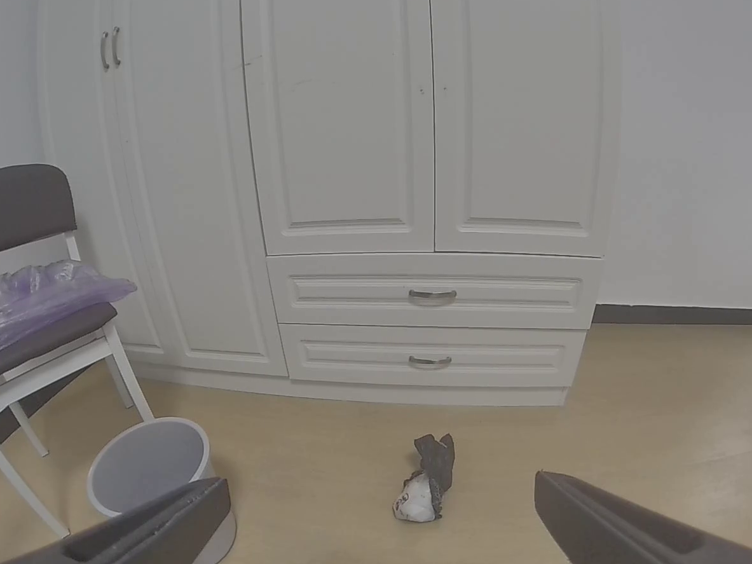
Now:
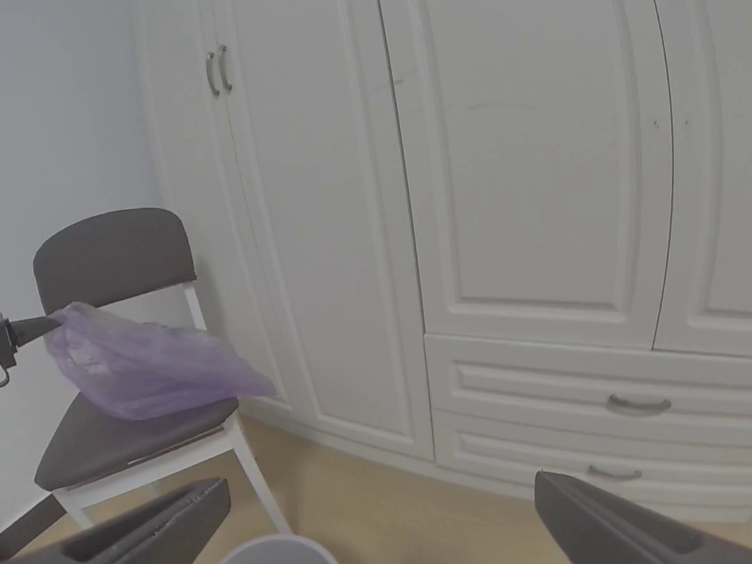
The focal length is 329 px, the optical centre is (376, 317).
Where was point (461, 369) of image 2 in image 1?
[296, 283]
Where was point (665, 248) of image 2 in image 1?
[432, 175]
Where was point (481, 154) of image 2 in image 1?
[302, 116]
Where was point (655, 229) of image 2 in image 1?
[423, 163]
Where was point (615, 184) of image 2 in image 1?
[393, 133]
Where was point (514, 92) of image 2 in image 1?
[326, 73]
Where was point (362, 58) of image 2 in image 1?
[224, 45]
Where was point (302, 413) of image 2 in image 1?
[173, 355]
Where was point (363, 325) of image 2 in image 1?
[218, 257]
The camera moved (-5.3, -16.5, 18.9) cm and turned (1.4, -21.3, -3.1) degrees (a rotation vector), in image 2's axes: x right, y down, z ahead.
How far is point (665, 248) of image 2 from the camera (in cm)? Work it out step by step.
Match in image 1: (432, 175)
Lens distortion: too large to triangulate
Depth ~ 37.0 cm
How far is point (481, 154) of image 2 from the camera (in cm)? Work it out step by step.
Match in image 1: (302, 116)
Lens distortion: too large to triangulate
Depth ~ 44.6 cm
